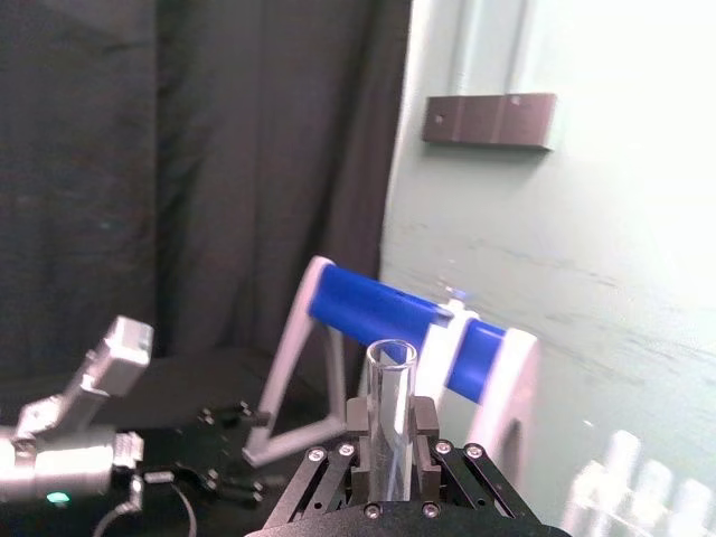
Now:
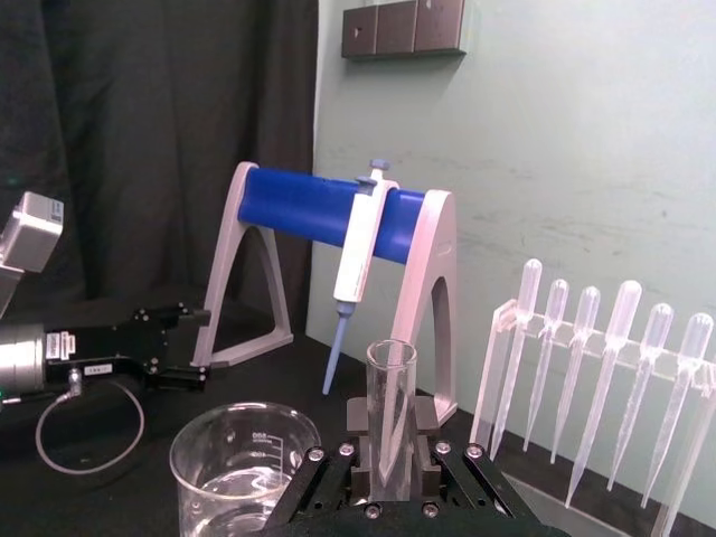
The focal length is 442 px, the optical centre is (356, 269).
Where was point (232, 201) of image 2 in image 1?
[304, 294]
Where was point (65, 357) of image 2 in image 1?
[131, 464]
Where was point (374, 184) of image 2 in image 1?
[451, 316]
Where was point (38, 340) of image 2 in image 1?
[108, 445]
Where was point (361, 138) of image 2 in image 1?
[434, 219]
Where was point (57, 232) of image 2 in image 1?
[142, 361]
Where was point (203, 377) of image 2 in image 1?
[257, 496]
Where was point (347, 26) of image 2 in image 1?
[430, 112]
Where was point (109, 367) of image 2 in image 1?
[168, 474]
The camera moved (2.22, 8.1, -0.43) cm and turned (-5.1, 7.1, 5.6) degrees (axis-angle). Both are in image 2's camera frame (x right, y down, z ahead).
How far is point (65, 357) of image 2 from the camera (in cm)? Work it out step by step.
Same point in image 1: (131, 464)
Lens distortion: small
With the camera's turn undone = (131, 464) rotated by (5.1, -7.1, -5.6) degrees = (87, 455)
Shift in y = 455 - 357 = 98 px
Pixels from centre = 455 - 269 = 186 px
Depth = (focal length · move down - pixels from centre · move ahead) / shift = (442 · 8.1 - 186 · (-0.43)) / 98 = (3580.2 - (-79.98)) / 98 = 3660.18 / 98 = 37.3 cm
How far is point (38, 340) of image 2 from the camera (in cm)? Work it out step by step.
Same point in image 1: (108, 445)
Lens distortion: small
With the camera's turn undone = (108, 445) rotated by (5.1, -7.1, -5.6) degrees = (59, 439)
Shift in y = 439 - 340 = 99 px
Pixels from centre = 439 - 269 = 170 px
Depth = (focal length · move down - pixels from centre · move ahead) / shift = (442 · 8.1 - 170 · (-0.43)) / 99 = (3580.2 - (-73.1)) / 99 = 3653.3 / 99 = 36.9 cm
